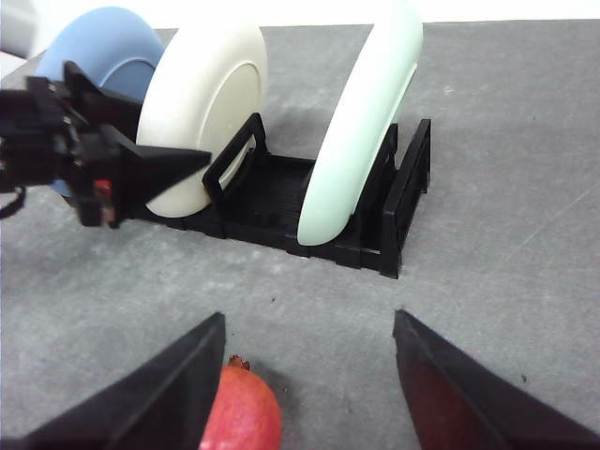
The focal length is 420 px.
Operator: The pomegranate at (243, 413) is how far from the camera?
Robot: 0.238 meters.
Operator: between point (451, 293) and point (40, 150) which is further from camera
Robot: Point (451, 293).
Operator: farther from camera: point (292, 228) than point (18, 102)?
Robot: Yes.
Operator: What's the depth of point (476, 22) in this frame?
Robot: 0.628 meters.
Operator: What is the direct line distance between the pomegranate at (243, 413) and point (451, 293)?
Robot: 0.187 meters.
Operator: Estimate depth: point (278, 108).
Robot: 0.570 meters.
Operator: What distance separates point (307, 427) from the camera?
Robot: 0.290 meters.
